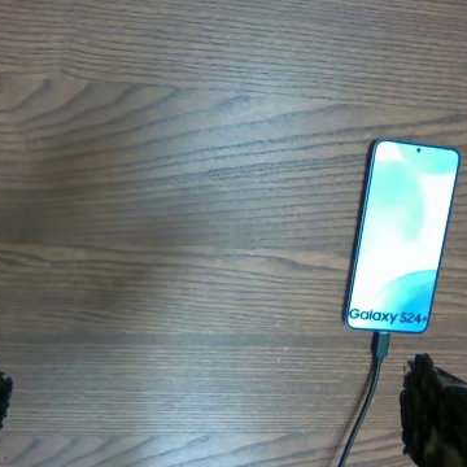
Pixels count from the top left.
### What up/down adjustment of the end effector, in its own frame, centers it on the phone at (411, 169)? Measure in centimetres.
Down: 2.9 centimetres

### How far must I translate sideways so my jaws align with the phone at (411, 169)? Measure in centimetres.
Right: 16.2 centimetres

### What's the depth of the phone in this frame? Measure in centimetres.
33.6 centimetres

